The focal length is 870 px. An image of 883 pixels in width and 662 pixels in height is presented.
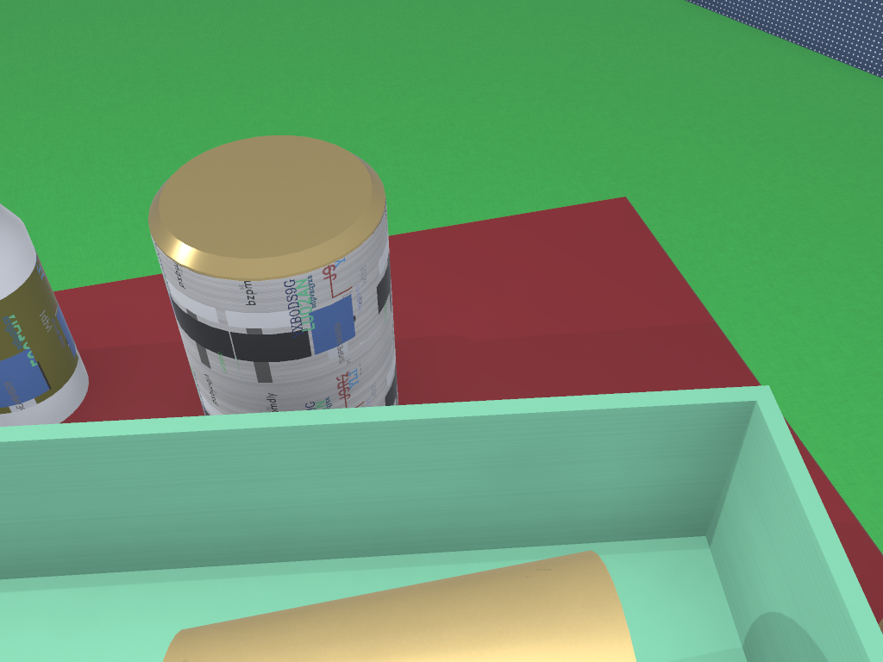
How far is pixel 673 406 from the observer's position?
0.254 m

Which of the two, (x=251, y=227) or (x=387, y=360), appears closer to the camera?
(x=251, y=227)

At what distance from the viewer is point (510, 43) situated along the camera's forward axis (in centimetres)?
259.9

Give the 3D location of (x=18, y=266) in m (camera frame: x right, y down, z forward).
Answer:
(-0.148, -0.022, 0.303)

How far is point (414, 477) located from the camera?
0.269 metres

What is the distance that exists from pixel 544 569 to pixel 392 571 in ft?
0.315

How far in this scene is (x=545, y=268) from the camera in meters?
0.414

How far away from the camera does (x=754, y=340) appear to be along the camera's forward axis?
1688 millimetres

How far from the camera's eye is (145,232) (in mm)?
1945

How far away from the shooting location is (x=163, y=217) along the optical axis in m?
0.261

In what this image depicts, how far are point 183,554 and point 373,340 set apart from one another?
9.6 cm

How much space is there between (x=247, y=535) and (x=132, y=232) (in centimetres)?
179.9

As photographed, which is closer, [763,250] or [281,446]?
[281,446]

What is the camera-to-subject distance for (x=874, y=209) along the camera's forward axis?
6.536 feet

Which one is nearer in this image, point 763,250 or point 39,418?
point 39,418

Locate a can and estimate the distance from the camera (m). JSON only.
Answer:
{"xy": [279, 276], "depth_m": 0.248}

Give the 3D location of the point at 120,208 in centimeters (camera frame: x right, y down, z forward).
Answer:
(-74.5, -28.5, 201.1)

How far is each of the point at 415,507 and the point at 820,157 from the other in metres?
2.152
